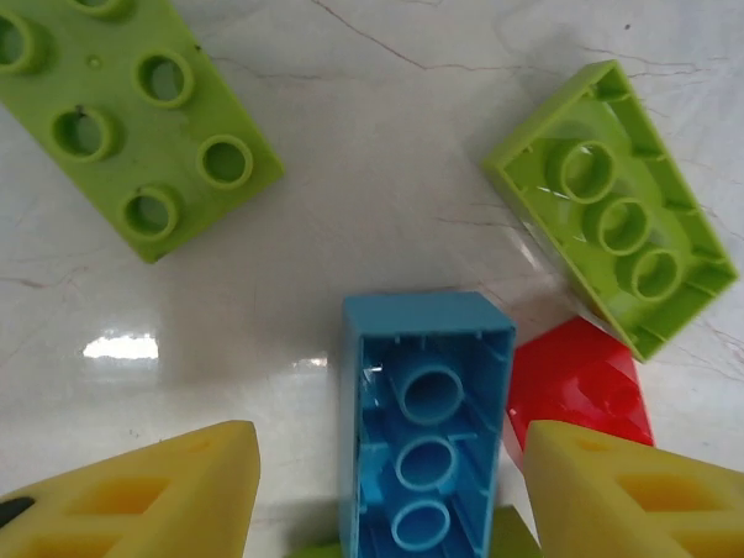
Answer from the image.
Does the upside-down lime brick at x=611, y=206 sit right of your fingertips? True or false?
True.
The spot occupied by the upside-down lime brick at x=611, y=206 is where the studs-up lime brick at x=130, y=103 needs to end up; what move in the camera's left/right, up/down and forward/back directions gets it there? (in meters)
Right: 0.092 m, down: 0.015 m, forward: 0.025 m.
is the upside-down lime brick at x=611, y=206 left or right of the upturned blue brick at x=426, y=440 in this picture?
Right.
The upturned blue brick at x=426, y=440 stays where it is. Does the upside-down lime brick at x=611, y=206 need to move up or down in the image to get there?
Down.
